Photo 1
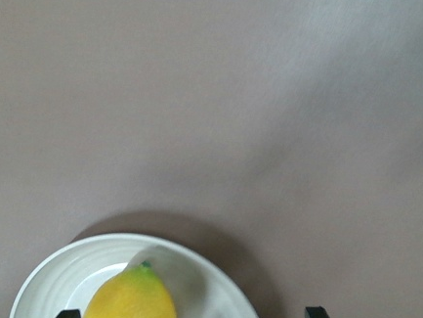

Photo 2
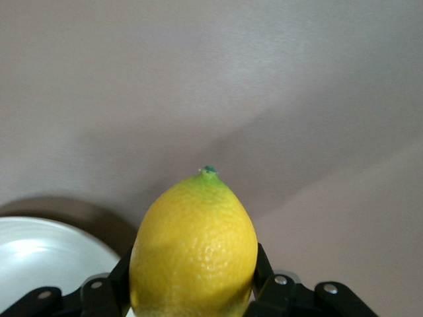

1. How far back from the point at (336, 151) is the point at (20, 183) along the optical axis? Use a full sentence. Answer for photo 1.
From the viewpoint, the point at (20, 183) is farther than the point at (336, 151) by approximately 1.6 inches.
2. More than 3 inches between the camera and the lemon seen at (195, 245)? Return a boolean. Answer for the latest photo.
true
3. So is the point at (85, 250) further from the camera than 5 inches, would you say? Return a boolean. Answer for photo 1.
true
